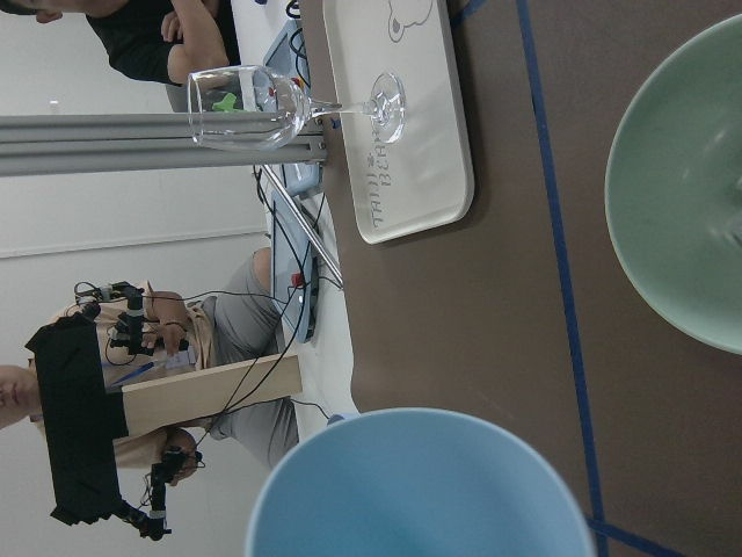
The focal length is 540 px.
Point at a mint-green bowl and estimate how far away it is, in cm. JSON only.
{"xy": [674, 176], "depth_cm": 26.7}
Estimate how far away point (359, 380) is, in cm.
72.3
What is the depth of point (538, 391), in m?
0.420
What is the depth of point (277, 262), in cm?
123.3
